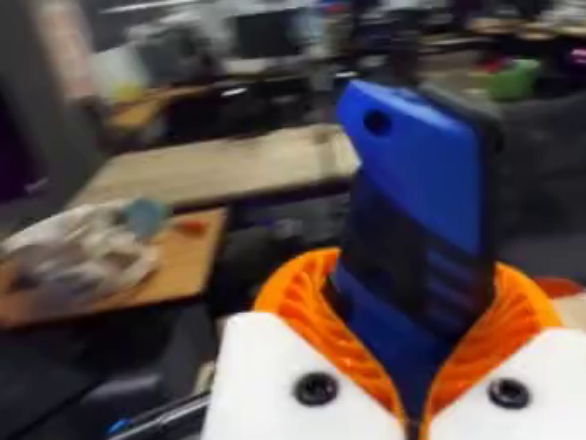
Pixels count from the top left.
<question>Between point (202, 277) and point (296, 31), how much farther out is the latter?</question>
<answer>The extra depth of point (296, 31) over point (202, 277) is 3.23 meters.</answer>
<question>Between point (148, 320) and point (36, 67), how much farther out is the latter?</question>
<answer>The extra depth of point (36, 67) over point (148, 320) is 1.21 meters.</answer>
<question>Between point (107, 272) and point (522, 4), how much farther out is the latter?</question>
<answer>The extra depth of point (522, 4) over point (107, 272) is 4.05 meters.</answer>
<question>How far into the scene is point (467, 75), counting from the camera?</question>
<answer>Point (467, 75) sits 2.34 meters from the camera.</answer>
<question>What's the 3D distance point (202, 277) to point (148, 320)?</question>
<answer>Between point (202, 277) and point (148, 320), the distance is 0.15 meters.</answer>
